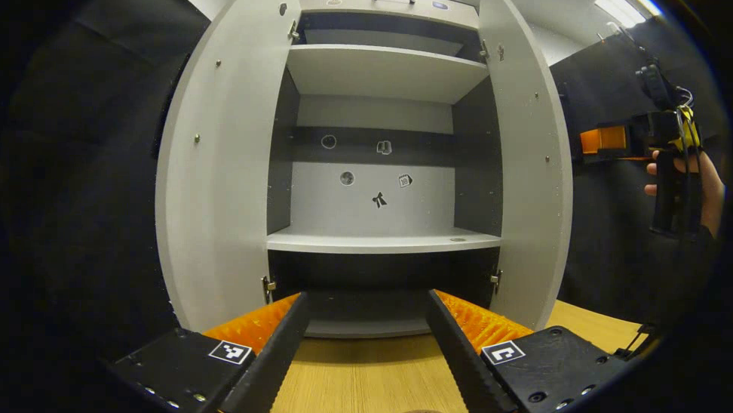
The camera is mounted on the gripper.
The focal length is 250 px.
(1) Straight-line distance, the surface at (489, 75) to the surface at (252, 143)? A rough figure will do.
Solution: 542 mm
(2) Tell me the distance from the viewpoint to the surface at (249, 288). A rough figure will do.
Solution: 297 mm
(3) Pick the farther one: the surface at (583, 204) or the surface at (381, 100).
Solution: The surface at (583, 204)
